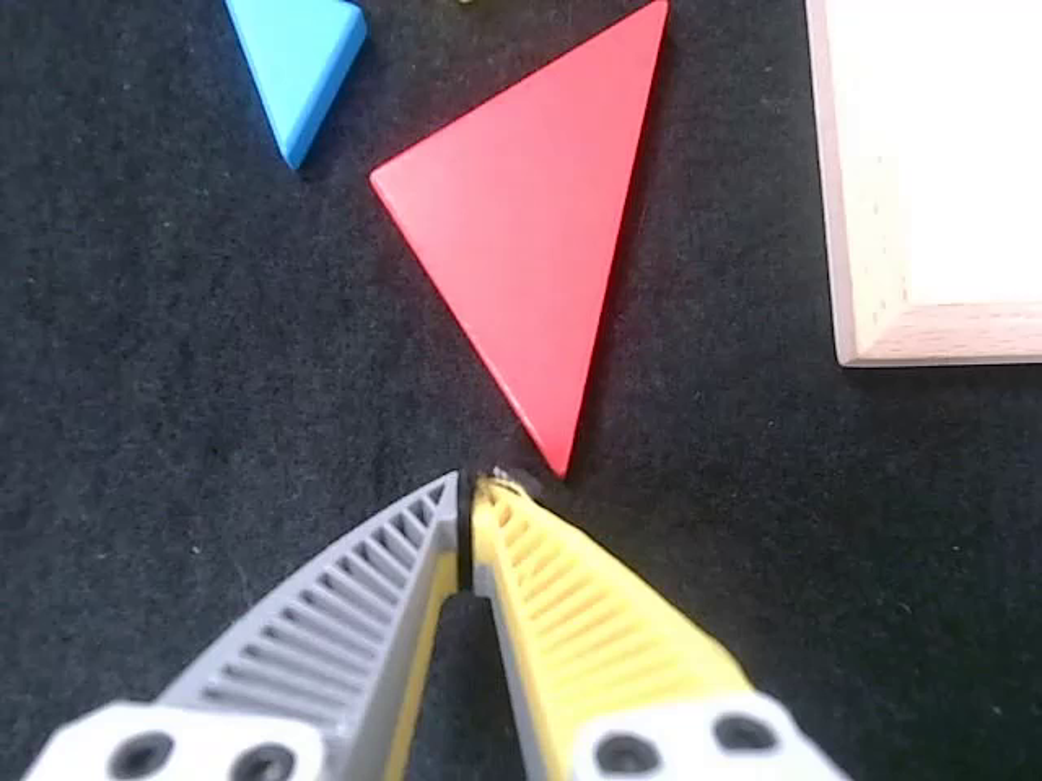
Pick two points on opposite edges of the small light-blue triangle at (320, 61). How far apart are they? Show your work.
Actual size ≈ 2.1 cm
Edges: (257, 85), (357, 49)
Size in the image = sqrt((357 - 257)^2 + (85 - 49)^2) = 106 px
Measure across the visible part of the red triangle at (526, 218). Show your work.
Actual size ≈ 4.8 cm
Edges: (373, 185), (616, 238)
Size in the image = sqrt((616 - 373)^2 + (238 - 185)^2) = 249 px
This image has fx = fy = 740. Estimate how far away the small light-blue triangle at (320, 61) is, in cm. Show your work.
Distance from the camera = focal length * actual size / size in the image = 740 * 2.1 / 106 = 14.7 cm
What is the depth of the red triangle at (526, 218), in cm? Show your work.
Distance from the camera = focal length * actual size / size in the image = 740 * 4.8 / 249 = 14.3 cm
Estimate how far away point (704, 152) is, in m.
0.146
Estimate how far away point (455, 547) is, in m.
0.117
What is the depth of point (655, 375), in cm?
14.2
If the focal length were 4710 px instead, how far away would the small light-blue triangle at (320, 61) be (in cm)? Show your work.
Distance from the camera = focal length * actual size / size in the image = 4710 * 2.1 / 106 = 93.3 cm
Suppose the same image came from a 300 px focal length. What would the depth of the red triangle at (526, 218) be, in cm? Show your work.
Distance from the camera = focal length * actual size / size in the image = 300 * 4.8 / 249 = 5.8 cm
